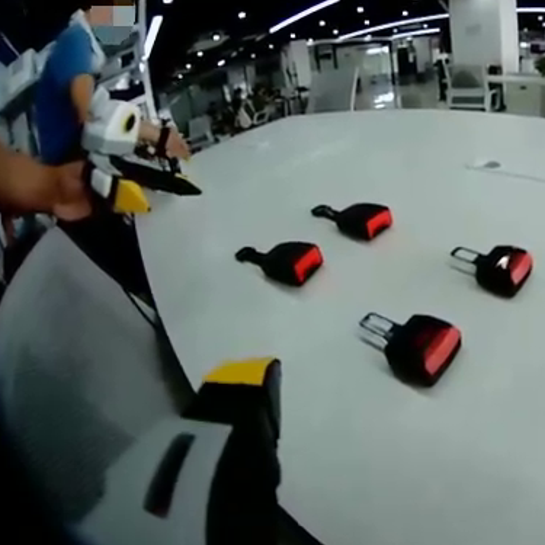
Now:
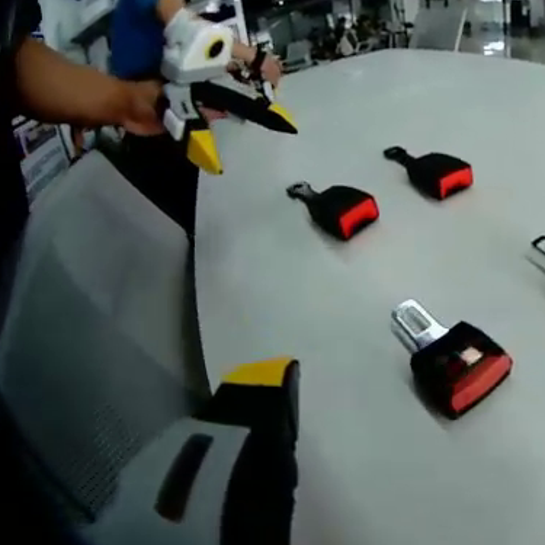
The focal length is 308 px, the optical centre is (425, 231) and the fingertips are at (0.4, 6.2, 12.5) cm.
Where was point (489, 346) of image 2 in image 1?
[441, 326]
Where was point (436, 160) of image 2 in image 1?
[359, 209]
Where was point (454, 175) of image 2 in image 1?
[376, 217]
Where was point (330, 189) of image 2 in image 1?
[275, 248]
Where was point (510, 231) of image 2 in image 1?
[431, 251]
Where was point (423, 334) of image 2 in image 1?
[388, 331]
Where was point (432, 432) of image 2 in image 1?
[415, 399]
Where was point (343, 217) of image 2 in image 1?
[296, 265]
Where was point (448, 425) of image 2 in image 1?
[425, 391]
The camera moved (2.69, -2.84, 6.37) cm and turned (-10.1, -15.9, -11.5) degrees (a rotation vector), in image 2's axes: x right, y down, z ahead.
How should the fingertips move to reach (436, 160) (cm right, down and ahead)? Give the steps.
Same point in image 1: (359, 209)
Lens distortion: too large to triangulate
Depth by eye ≈ 34.7 cm
Right of the camera = (x - centre x) · depth / focal length = (436 - 425) · 34.7 / 308 = 1.2 cm
Down from the camera = (y - centre y) · depth / focal length = (160 - 231) · 34.7 / 308 = -8.0 cm
From the fingertips = (right, down, depth) - fingertips = (1.2, -8.0, 34.7) - (0.4, 6.2, 12.5) = (0.8, -14.2, 22.2) cm
Between the fingers? no
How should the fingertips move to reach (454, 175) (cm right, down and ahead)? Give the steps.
Same point in image 1: (376, 217)
Lens distortion: small
With the camera's turn undone = (376, 217) rotated by (10.1, 15.9, 11.5) degrees = (471, 161)
Parallax in x = 471 - 454 = 17 px
Pixels from centre = 471 - 425 = 46 px
Depth = (focal length · move right - pixels from centre · move ahead) / parallax = (308 · 2.69 - 46 · 6.37) / 17 = (828.52 - 293.02) / 17 = 535.5 / 17 = 31.5 cm
Right of the camera = (x - centre x) · depth / focal length = (454 - 425) · 31.5 / 308 = 3.0 cm
Down from the camera = (y - centre y) · depth / focal length = (175 - 231) · 31.5 / 308 = -5.7 cm
From the fingertips = (right, down, depth) - fingertips = (3.0, -5.7, 31.5) - (0.4, 6.2, 12.5) = (2.6, -11.9, 19.0) cm
Between the fingers? no
